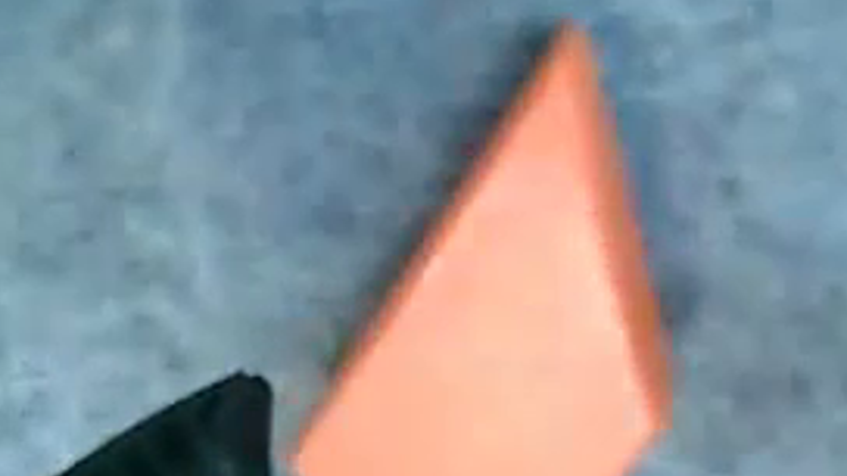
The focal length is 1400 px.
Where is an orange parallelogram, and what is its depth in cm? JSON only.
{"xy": [496, 374], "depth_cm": 12.0}
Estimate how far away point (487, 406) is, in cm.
12.2
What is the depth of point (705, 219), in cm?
11.8
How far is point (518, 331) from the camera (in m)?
0.117
